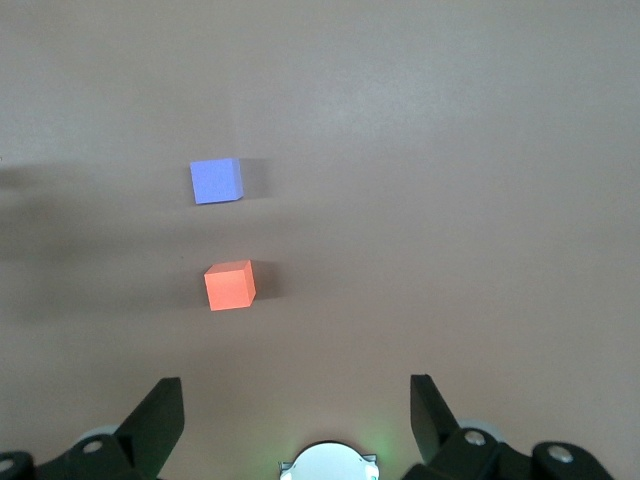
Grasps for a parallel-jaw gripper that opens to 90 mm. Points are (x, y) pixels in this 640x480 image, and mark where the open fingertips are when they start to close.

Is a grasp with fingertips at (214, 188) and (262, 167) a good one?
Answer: No

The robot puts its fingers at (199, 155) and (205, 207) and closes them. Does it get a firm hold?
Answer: Yes

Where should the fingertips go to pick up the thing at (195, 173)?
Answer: [[208, 151], [226, 208]]

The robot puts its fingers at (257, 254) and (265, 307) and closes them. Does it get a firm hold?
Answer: No

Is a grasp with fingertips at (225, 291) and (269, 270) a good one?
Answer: No

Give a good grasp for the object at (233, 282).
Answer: [[230, 257], [236, 308]]

